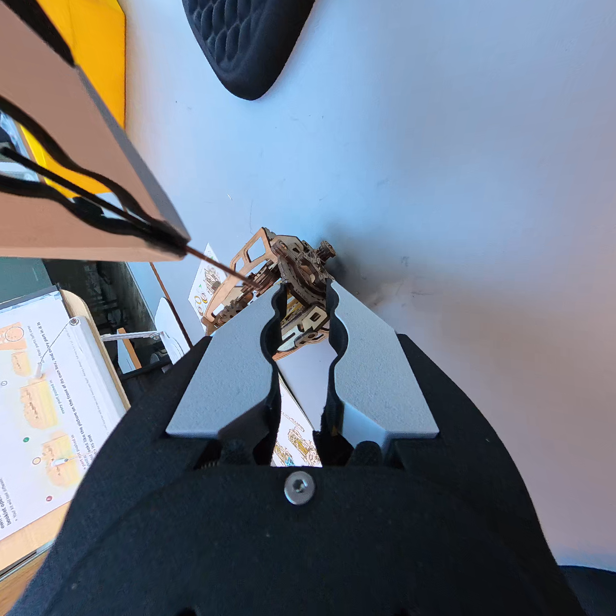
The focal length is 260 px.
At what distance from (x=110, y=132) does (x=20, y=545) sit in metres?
0.54

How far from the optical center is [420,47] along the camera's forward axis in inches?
4.63

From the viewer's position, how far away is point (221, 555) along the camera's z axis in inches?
1.66

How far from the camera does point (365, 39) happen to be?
0.13 metres

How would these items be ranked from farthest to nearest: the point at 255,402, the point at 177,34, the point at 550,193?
the point at 177,34, the point at 550,193, the point at 255,402

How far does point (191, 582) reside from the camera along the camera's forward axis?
4.0 cm

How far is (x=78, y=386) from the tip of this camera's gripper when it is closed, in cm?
43.6

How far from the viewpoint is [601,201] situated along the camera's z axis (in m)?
0.10

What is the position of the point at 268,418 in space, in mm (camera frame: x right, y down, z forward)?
(-11, 31, 72)

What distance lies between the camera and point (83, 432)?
37.5cm

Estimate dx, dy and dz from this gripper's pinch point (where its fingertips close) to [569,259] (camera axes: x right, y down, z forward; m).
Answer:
(0.106, -0.005, -0.048)

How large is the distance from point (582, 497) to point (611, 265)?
113 millimetres

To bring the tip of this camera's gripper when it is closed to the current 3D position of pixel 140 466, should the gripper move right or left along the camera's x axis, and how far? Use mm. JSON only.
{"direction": "left", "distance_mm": 37}

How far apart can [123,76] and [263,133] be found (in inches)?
11.58

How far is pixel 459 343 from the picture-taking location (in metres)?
0.14

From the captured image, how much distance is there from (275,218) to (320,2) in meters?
0.12

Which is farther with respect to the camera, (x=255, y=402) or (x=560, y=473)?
(x=560, y=473)

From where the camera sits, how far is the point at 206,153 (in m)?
0.26

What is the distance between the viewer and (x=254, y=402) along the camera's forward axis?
71mm

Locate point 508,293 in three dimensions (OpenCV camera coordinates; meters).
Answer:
(0.095, -0.007, 0.122)

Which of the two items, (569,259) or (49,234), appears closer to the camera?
(49,234)

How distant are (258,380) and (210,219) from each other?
267 millimetres

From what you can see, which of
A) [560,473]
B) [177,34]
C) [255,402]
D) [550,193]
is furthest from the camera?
[177,34]

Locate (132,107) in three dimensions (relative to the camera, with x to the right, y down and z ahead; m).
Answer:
(-0.236, -0.271, 0.349)

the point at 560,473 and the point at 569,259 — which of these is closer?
the point at 569,259

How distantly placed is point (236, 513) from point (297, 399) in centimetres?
24.1

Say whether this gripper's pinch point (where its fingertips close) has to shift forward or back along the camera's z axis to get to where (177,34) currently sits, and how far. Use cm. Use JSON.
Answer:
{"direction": "forward", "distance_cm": 8.3}
